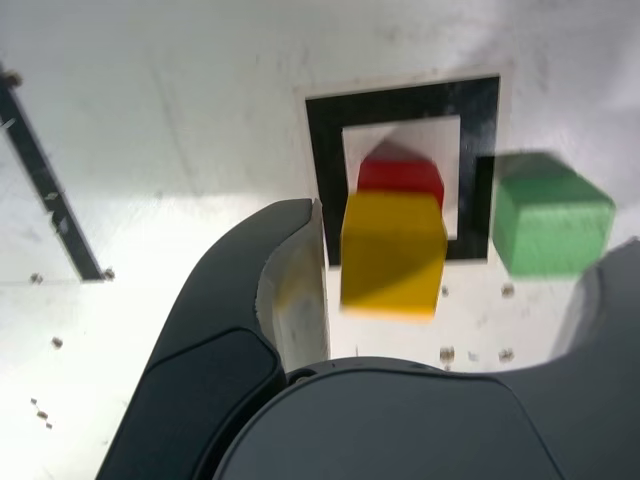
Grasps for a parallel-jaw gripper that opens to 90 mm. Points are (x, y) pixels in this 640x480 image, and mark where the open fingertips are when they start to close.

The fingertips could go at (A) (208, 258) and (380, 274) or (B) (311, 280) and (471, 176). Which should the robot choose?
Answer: B

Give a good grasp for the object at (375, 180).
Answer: [[321, 232], [460, 239]]

